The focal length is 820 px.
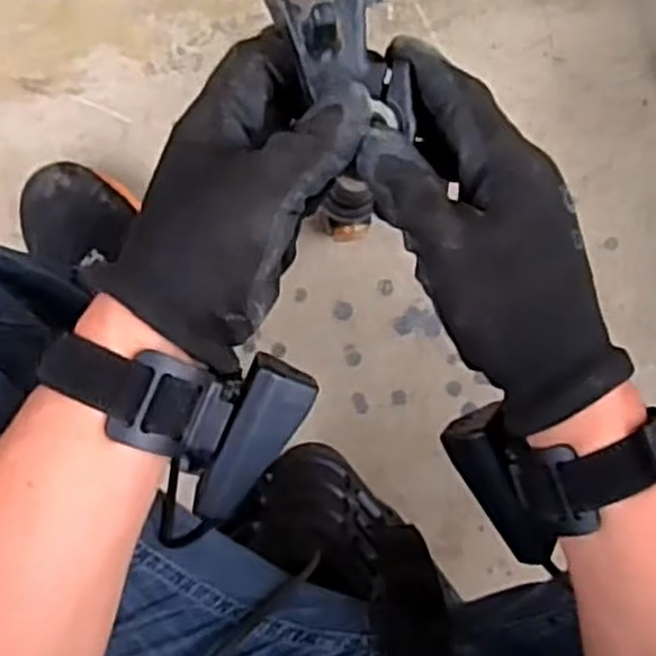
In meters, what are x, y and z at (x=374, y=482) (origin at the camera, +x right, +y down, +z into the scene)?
(0.042, 0.131, 0.708)

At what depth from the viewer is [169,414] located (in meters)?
0.307

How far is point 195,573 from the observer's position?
0.395 metres

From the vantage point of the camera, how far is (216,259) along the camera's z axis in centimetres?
30.5

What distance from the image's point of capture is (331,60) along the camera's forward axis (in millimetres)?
336

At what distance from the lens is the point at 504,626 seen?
1.347 ft

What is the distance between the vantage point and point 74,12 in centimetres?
70.5

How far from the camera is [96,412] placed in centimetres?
30.3

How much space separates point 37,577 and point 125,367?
0.076 m

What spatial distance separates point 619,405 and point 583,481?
0.105 feet

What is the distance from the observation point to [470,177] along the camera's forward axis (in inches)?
12.98

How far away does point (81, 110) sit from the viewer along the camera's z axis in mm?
705

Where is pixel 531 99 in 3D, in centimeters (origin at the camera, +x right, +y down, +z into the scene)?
(18.1, -20.2, 70.8)

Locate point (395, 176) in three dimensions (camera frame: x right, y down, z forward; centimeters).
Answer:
(2.8, -6.2, 32.6)
